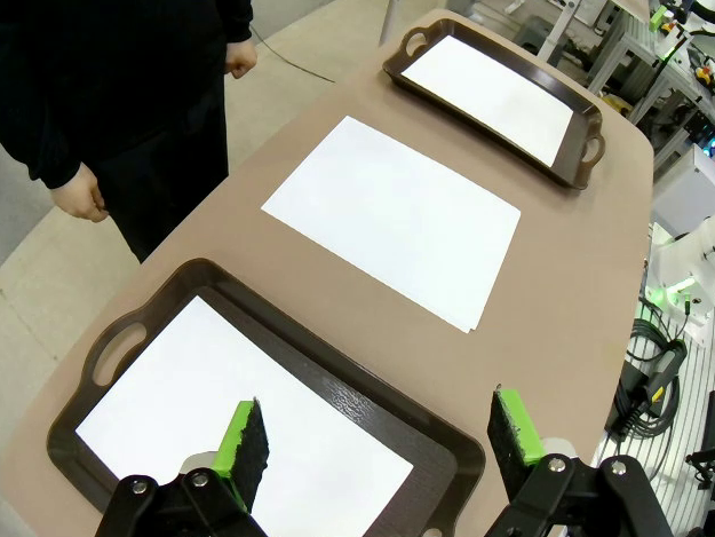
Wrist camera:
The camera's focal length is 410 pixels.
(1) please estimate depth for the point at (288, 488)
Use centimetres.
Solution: 36.5 centimetres or so.
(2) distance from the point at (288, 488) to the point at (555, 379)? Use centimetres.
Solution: They're about 34.4 centimetres apart.
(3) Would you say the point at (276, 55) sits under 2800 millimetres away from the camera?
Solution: yes
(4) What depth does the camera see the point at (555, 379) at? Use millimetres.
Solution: That's 470 millimetres.
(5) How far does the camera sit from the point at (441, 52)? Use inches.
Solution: It's roughly 28.1 inches from the lens.
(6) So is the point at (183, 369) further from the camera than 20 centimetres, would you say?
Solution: yes
